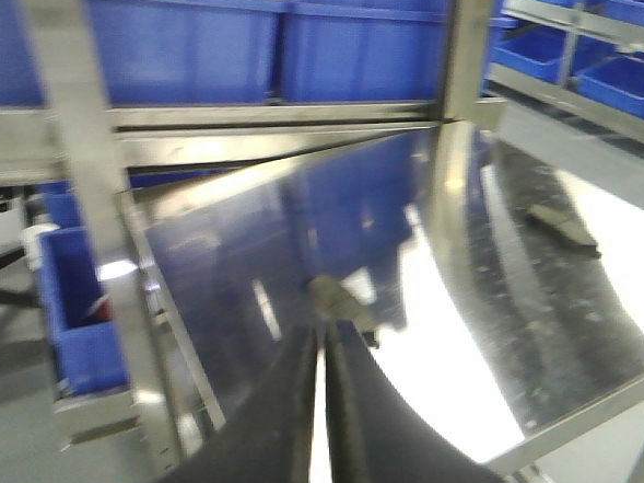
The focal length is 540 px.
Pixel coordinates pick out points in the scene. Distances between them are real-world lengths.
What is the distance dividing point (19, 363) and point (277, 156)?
1.122m

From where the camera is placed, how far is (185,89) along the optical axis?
0.804 metres

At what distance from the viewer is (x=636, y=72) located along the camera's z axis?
2976 mm

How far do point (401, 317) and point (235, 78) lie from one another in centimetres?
49.3

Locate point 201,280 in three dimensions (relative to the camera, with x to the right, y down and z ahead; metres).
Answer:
(-0.129, 0.042, 0.581)

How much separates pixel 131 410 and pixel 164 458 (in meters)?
0.116

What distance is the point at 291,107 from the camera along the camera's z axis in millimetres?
848

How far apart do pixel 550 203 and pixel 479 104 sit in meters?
0.378

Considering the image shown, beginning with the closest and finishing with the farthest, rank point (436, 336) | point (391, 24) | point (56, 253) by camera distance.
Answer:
point (436, 336), point (391, 24), point (56, 253)

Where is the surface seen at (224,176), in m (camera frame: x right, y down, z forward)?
(-0.140, -0.093, 0.774)

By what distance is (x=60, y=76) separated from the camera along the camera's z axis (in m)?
0.618

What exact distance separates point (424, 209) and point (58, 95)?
0.469 m

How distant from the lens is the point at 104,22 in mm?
693

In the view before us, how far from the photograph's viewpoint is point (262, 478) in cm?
6.4

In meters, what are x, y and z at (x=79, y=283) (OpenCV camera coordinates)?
(-0.535, 0.091, 1.197)

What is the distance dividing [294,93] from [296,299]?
0.463 meters

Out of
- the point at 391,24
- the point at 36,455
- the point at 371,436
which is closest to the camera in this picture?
the point at 371,436

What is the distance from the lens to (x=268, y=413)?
0.081 m

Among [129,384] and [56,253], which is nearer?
[129,384]

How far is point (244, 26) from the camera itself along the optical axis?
793 mm

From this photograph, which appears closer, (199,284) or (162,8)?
(199,284)

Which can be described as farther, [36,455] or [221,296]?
[36,455]

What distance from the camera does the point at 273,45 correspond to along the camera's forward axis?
2.784 feet
